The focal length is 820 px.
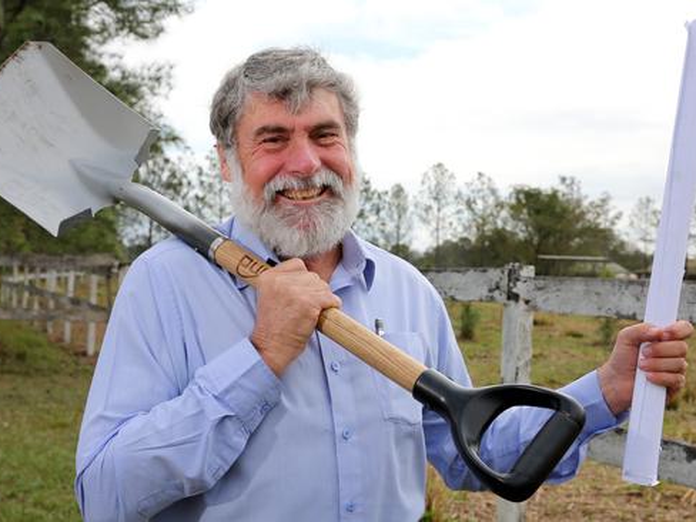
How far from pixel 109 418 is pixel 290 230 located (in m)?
0.58

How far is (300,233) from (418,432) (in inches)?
20.9

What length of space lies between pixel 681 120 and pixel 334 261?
35.0 inches

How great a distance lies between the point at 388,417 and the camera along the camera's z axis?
70.5 inches

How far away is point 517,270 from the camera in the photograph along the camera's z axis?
12.0 feet

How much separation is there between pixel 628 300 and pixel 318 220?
1823 millimetres

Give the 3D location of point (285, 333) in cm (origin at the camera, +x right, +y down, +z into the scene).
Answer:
(-12, 14, 159)

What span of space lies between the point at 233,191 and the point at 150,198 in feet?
1.12

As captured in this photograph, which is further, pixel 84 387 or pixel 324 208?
pixel 84 387

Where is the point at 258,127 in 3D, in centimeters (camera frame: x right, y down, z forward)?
(-20, -30, 182)

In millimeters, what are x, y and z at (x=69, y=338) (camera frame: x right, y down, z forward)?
(-4300, 1199, 12468)

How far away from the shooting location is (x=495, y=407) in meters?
1.54

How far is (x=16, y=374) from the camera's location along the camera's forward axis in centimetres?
981

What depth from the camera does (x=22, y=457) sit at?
5.73m

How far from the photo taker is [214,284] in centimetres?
178

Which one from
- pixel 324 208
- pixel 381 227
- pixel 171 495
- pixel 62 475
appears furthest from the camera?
pixel 381 227

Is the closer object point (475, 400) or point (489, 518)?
point (475, 400)

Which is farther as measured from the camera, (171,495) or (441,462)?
(441,462)

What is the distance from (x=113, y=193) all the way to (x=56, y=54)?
0.48 m

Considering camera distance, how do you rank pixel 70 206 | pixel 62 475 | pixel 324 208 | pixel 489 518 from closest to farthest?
pixel 324 208 < pixel 70 206 < pixel 489 518 < pixel 62 475

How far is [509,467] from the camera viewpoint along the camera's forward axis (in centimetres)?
187

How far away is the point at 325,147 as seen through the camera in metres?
1.87

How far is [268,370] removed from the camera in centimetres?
158
